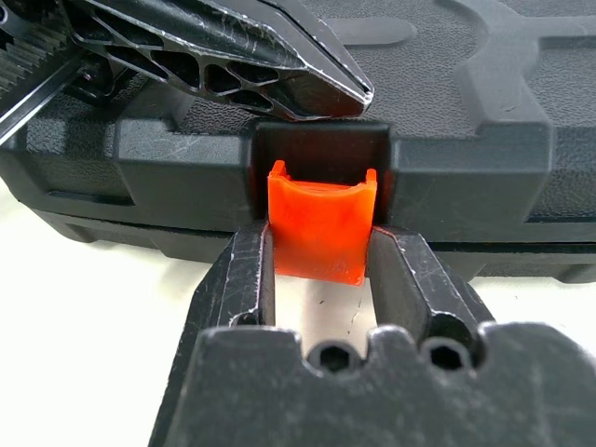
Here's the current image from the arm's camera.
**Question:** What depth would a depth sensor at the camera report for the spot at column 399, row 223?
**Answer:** about 10.4 cm

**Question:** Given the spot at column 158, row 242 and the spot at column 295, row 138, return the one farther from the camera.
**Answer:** the spot at column 158, row 242

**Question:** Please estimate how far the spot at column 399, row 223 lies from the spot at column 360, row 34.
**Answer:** about 8.0 cm

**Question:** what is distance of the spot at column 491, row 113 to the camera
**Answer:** about 9.9 cm

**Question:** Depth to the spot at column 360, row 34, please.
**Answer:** about 14.0 cm

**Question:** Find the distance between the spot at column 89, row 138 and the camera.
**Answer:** about 10.7 cm

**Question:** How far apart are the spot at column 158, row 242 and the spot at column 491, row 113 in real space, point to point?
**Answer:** about 11.6 cm

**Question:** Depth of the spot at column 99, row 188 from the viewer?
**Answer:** about 11.7 cm

